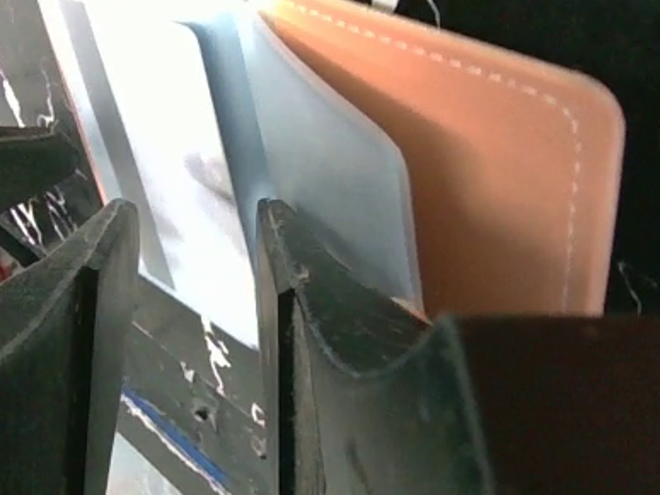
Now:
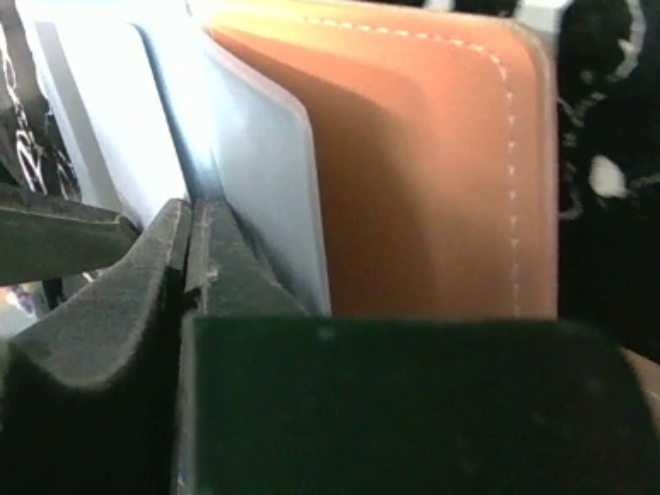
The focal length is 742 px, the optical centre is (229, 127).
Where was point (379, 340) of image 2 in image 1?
on the gripper
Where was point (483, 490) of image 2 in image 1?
on the gripper
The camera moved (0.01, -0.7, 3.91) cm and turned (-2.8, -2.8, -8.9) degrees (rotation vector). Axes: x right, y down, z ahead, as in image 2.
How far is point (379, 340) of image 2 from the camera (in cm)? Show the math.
In image 1: it moves with the camera, so can't triangulate
Depth ≈ 3.4 cm
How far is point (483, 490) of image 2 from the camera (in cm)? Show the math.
In image 1: it moves with the camera, so can't triangulate
Depth ≈ 3.0 cm
